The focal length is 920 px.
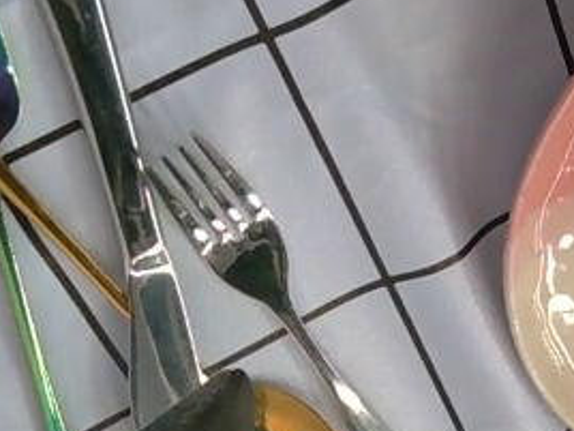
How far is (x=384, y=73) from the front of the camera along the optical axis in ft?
0.872

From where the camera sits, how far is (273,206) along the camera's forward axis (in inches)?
10.79

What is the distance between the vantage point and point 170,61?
25.6 centimetres

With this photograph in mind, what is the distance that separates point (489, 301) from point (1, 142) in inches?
6.00

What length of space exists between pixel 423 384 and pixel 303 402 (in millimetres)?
40

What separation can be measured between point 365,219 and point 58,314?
0.092 m

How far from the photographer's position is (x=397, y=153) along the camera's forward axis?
27.4cm

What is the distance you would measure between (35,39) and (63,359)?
0.299ft

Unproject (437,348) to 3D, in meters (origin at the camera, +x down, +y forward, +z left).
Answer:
(0.044, 0.298, -0.050)

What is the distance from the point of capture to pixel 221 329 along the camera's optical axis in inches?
11.19

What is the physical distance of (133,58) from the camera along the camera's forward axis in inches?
10.05

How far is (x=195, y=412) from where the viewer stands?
0.120 metres

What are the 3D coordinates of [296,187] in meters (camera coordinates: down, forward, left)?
(-0.008, 0.273, -0.004)

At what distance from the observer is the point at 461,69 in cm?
26.9

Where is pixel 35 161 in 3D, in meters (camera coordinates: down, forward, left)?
(-0.014, 0.260, 0.065)

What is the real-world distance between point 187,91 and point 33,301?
0.074m

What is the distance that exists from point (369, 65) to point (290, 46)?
2.3 centimetres

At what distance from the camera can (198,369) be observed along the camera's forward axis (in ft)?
0.937
